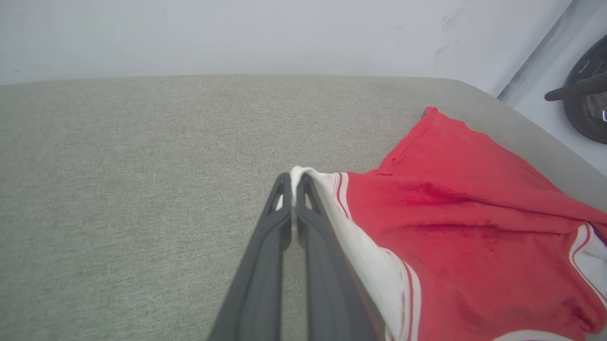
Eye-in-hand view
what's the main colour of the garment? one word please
red

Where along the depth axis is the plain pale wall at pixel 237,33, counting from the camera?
about 52.3 centimeters

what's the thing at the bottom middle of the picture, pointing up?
dark gripper fingers

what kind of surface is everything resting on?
a plain grey surface

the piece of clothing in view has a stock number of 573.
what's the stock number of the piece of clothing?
its stock number is 573.

